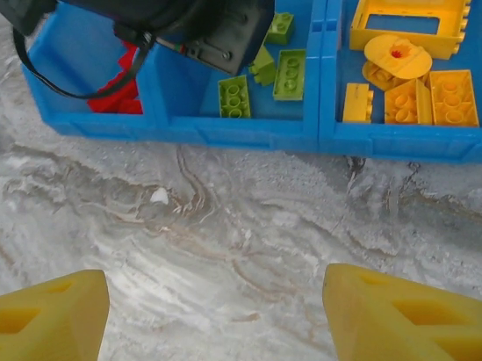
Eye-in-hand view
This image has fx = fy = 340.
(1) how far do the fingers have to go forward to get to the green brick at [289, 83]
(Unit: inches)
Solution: about 11.6 inches
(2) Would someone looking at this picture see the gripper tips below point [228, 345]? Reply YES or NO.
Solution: NO
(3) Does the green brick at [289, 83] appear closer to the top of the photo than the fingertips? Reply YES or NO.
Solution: YES
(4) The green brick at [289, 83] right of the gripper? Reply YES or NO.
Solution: YES
